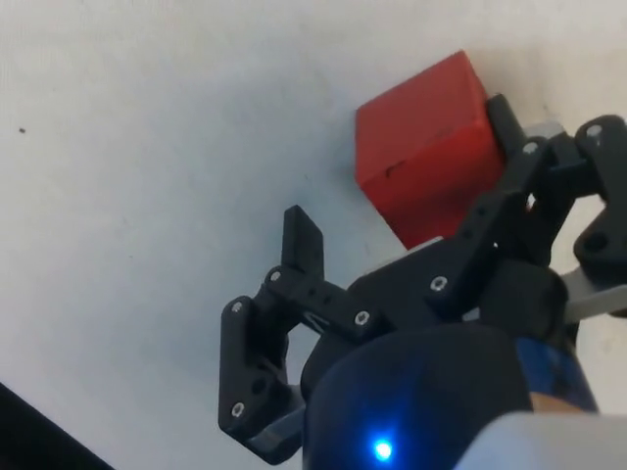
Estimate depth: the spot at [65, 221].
Somewhere near 31.4 centimetres.
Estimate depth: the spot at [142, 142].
Somewhere near 27.5 centimetres.
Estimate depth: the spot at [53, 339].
Somewhere near 39.1 centimetres.
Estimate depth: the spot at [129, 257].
Somewhere near 33.1 centimetres.
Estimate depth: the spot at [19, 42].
Somewhere near 24.5 centimetres.
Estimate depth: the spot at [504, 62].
Somewhere near 23.7 centimetres.
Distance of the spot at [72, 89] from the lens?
Around 25.9 centimetres.
